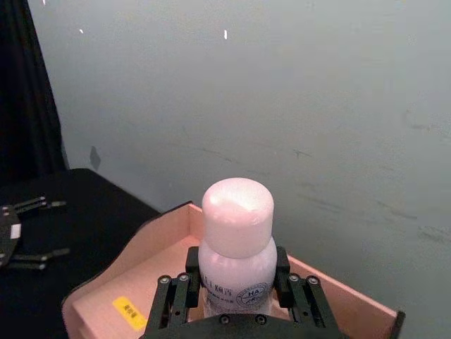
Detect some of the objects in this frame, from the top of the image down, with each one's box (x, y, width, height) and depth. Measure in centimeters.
- black curtain: [0, 0, 66, 186]; 86.1 cm
- wooden box: [62, 203, 342, 136]; 38.0 cm

